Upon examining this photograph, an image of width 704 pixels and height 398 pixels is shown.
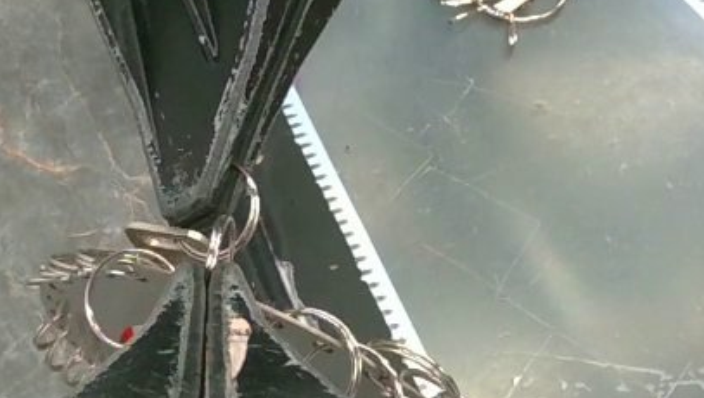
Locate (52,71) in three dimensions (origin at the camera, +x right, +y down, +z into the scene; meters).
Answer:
(-0.269, -0.115, 0.636)

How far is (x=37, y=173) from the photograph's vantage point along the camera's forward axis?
57.1cm

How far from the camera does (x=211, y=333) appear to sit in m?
0.107

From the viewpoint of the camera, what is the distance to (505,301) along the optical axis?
1.698 feet

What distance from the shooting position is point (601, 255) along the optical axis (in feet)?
1.770

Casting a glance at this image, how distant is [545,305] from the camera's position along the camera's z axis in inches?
20.37

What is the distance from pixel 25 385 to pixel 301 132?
0.280 m

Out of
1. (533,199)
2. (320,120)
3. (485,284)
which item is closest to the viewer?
(485,284)

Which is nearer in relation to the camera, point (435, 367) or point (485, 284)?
point (435, 367)

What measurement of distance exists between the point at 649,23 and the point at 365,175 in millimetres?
281

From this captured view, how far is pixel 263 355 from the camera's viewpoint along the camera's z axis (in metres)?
0.099

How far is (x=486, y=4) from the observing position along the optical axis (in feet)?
2.197

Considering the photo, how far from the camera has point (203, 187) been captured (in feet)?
0.523

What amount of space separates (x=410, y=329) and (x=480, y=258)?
73 millimetres

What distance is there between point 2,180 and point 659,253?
19.13 inches

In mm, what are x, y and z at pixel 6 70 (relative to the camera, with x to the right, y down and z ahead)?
(-314, -118, 635)

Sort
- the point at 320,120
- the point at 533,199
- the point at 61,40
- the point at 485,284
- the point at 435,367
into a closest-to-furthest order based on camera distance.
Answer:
the point at 435,367, the point at 485,284, the point at 533,199, the point at 320,120, the point at 61,40

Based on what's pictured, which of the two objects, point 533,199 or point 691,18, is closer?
point 533,199

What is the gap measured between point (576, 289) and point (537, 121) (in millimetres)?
144

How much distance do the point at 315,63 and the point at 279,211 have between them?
0.506 feet

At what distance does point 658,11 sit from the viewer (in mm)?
676

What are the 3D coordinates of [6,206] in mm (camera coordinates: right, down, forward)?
(-272, 6, 551)

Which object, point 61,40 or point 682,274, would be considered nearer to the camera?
point 682,274
